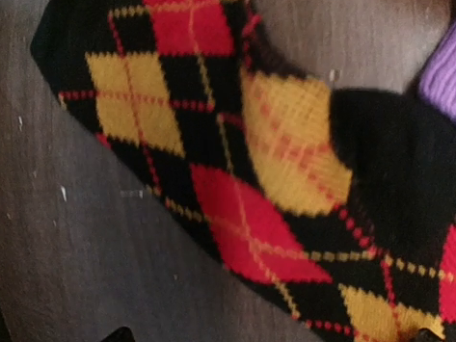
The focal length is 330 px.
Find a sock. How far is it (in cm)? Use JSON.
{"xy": [390, 234], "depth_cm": 9.4}
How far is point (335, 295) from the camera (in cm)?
10.1
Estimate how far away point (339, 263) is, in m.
0.097
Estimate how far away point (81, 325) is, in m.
0.139
